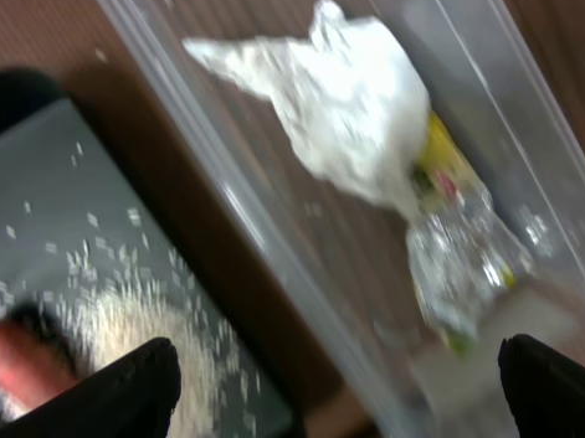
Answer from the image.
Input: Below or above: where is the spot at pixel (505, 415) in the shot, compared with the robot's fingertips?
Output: below
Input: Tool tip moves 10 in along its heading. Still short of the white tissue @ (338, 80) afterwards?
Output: no
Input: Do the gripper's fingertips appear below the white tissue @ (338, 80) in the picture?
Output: yes
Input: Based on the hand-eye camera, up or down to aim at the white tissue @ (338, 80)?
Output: up
